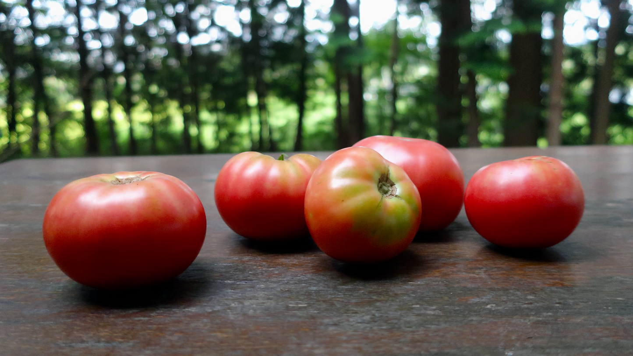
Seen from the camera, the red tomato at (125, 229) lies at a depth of 266 mm.
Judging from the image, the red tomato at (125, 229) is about 85 mm long.
